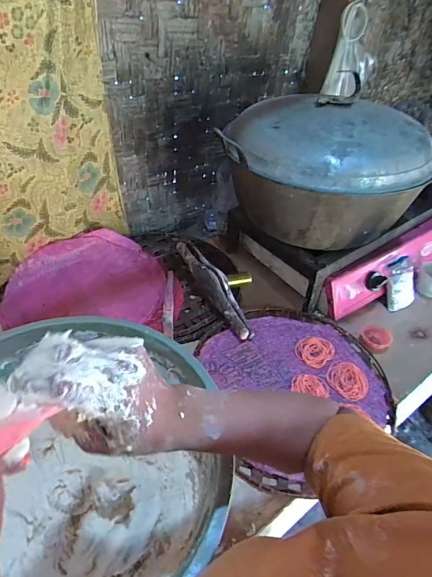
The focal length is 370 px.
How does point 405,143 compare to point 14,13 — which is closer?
point 14,13

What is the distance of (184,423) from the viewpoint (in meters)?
0.298

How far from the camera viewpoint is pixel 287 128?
0.713 metres

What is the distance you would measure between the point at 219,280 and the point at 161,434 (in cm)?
57.1

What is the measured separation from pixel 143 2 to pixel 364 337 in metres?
0.881

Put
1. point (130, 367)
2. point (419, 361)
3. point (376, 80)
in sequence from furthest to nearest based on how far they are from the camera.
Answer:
point (376, 80) > point (419, 361) > point (130, 367)

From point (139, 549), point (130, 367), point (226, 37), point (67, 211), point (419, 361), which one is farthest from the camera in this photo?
point (226, 37)

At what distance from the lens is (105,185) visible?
938 millimetres

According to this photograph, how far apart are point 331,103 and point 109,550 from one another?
2.847ft

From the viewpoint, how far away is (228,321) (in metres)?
0.781

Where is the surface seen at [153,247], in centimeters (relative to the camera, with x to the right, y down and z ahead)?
(-17.4, -11.4, 102.7)

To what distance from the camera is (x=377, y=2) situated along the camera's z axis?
127.7cm

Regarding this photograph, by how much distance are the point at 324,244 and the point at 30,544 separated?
68.6cm

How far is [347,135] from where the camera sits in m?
0.712

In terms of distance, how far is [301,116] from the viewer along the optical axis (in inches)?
29.48

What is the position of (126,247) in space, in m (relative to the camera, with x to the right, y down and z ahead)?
(-0.236, -0.107, 0.962)

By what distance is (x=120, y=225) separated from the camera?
1.025 meters

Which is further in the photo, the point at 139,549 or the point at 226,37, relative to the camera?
the point at 226,37

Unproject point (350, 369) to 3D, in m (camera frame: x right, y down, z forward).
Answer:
(0.267, 0.160, 0.725)

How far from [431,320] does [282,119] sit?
1.929 ft

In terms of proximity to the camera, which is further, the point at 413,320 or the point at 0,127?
the point at 413,320

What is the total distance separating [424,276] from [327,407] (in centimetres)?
62.2

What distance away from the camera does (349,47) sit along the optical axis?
1.115 metres
